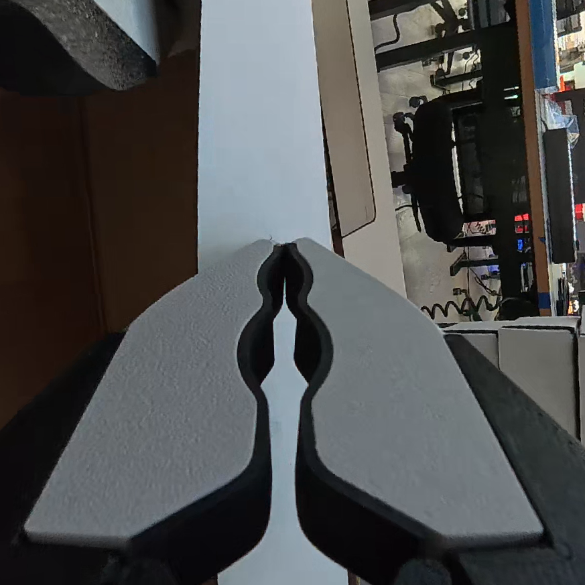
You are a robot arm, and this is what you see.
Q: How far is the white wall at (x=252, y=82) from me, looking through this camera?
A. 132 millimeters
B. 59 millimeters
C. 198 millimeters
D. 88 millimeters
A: A. 132 millimeters
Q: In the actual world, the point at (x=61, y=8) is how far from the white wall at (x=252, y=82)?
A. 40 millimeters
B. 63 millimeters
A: B. 63 millimeters
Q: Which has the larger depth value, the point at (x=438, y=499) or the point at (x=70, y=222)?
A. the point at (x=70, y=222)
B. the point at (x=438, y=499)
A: A. the point at (x=70, y=222)
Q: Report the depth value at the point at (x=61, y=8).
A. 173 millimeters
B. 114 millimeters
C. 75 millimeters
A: C. 75 millimeters
